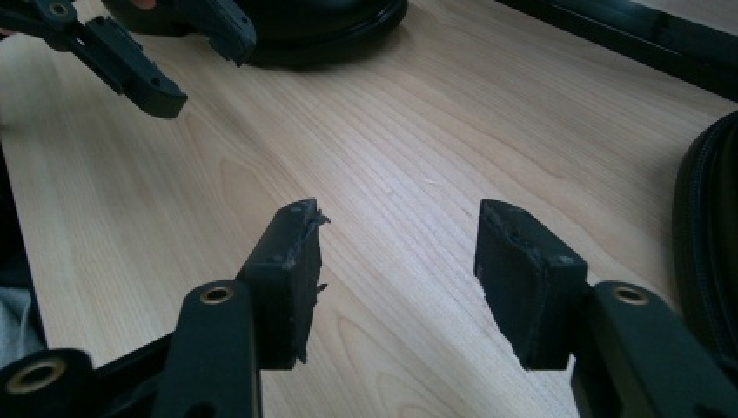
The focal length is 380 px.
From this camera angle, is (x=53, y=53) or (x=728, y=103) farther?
(x=53, y=53)

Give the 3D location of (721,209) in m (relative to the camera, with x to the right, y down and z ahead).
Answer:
(0.129, 0.000, 0.138)

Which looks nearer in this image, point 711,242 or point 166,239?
point 711,242

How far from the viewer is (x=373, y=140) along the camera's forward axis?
0.734 ft

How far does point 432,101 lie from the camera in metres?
0.231

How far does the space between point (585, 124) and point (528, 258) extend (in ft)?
0.538

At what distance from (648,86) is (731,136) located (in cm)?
7.6

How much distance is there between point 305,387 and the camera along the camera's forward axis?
0.530 feet

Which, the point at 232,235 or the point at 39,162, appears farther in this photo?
the point at 39,162

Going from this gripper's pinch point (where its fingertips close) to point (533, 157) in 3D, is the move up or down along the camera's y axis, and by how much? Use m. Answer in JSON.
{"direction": "up", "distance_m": 0.033}

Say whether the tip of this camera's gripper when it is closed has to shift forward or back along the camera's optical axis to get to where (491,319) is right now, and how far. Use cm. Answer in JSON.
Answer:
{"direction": "forward", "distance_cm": 4.9}

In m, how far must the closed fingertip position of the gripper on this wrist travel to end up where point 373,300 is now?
0.073

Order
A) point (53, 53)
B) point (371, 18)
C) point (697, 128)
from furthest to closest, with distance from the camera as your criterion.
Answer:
point (53, 53) → point (371, 18) → point (697, 128)

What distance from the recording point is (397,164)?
212mm

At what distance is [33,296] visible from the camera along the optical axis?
0.697ft

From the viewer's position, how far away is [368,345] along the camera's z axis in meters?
0.166

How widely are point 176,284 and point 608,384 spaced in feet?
0.644

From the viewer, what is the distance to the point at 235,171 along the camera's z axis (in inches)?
9.07

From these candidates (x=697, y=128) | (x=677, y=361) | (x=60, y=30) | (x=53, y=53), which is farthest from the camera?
(x=53, y=53)

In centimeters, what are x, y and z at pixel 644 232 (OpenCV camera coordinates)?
(12.4, 1.1, 16.9)

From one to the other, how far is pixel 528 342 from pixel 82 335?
218mm

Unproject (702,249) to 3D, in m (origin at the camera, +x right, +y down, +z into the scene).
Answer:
(0.125, 0.015, 0.140)

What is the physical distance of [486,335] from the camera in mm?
159

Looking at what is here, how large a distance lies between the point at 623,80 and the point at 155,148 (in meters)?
0.293

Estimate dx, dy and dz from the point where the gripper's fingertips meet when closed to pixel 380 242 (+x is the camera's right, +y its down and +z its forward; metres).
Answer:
(-0.003, 0.011, 0.077)

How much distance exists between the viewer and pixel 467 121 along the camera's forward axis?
219mm

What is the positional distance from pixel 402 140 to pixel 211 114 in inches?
5.42
